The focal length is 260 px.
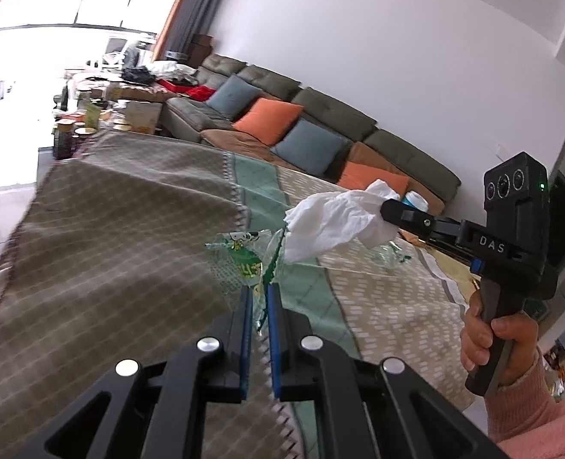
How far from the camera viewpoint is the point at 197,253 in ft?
0.737

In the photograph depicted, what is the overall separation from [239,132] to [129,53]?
2.831 metres

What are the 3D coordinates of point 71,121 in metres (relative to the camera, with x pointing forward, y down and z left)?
(0.696, -0.408, 0.784)

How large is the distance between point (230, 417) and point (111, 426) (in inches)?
4.43

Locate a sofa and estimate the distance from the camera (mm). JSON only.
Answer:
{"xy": [304, 129], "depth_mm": 1699}

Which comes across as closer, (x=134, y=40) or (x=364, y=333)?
(x=364, y=333)

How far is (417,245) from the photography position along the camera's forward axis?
0.506 m

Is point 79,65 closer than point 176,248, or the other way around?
point 176,248

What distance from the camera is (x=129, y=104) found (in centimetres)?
86.0

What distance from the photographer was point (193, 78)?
2.384 metres

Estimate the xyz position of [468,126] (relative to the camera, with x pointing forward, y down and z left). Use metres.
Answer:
(1.360, -0.677, -1.275)

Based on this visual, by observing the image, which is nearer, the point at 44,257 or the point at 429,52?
the point at 44,257

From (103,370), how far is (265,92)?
2252 mm

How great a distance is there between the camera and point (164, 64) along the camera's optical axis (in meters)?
2.263

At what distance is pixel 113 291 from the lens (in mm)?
148

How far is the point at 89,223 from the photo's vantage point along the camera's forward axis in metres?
0.184

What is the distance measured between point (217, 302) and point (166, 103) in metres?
2.242

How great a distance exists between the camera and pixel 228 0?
247.7 cm
